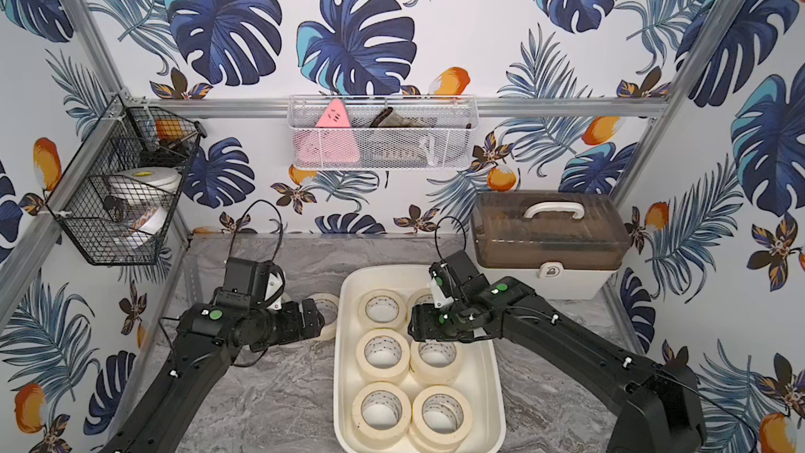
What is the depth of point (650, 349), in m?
1.034
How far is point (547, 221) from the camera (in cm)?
96.5
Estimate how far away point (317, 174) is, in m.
1.119
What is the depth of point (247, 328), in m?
0.581
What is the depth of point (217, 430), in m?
0.884
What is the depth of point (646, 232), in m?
1.052
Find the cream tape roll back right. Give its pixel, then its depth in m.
(383, 309), 1.066 m
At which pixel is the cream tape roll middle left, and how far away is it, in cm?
(382, 355), 98.6 cm
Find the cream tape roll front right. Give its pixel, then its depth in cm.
(442, 419), 90.0 cm
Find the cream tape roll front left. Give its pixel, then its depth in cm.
(382, 412), 90.7 cm
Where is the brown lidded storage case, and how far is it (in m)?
(578, 239), 1.099 m
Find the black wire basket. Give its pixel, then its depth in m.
(117, 199), 0.821 m
